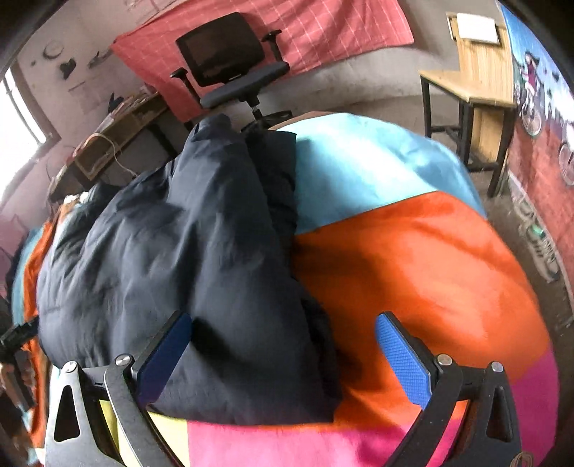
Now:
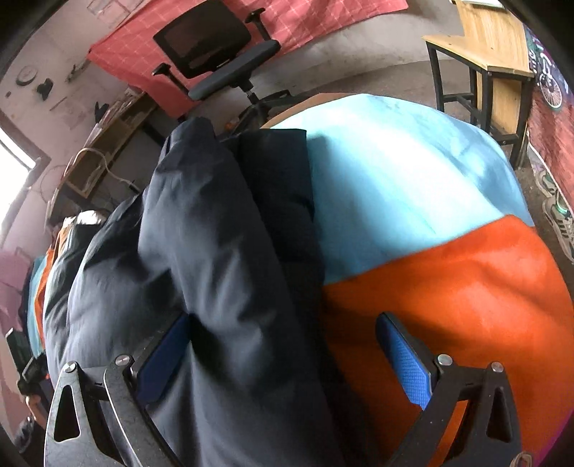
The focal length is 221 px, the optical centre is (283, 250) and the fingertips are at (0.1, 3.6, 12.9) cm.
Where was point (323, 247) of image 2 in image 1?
[298, 209]
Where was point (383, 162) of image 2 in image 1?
[347, 156]
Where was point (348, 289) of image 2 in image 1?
[313, 236]
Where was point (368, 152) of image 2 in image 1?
[338, 150]
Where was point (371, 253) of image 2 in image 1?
[332, 213]
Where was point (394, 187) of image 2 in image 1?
[353, 171]
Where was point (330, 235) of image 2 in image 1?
[304, 202]
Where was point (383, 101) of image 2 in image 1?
[357, 119]
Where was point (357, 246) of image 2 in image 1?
[323, 209]
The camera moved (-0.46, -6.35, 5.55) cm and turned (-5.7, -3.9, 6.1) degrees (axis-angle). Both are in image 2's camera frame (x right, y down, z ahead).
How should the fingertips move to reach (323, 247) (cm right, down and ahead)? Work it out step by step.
Match in image 1: (298, 209)
Lens distortion: small
Without the rotation = (298, 209) rotated by (5.7, 3.9, -6.1) degrees = (308, 183)
Parallax in y = 183 − 247 = -64 px
Pixels from centre = 183 − 250 = -67 px
Depth = (focal length × move down − pixels from centre × move ahead) / parallax = (221 × (-6.35) − (-67) × 5.55) / (-64) = (-1403.35 − (-371.85)) / (-64) = -1031.5 / (-64) = 16.1 cm
Right of the camera = (x − centre x) × depth / focal length = (323 − 283) × 16.1 / 221 = 2.9 cm
Down from the camera = (y − centre y) × depth / focal length = (247 − 250) × 16.1 / 221 = -0.2 cm
Offset = (right, down, depth) − fingertips = (2.9, -0.2, 16.1) − (0.1, 3.6, 12.9) = (2.8, -3.8, 3.2) cm
Between the fingers? no
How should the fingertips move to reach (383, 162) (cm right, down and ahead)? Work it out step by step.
Match in image 1: (347, 156)
Lens distortion: too large to triangulate
Depth by eye ≈ 14.9 cm
Right of the camera ≈ 7.8 cm
Down from the camera ≈ -6.8 cm
Offset = (right, down, depth) − fingertips = (7.8, -6.8, 14.9) − (0.1, 3.6, 12.9) = (7.7, -10.4, 2.0) cm
Between the fingers? no
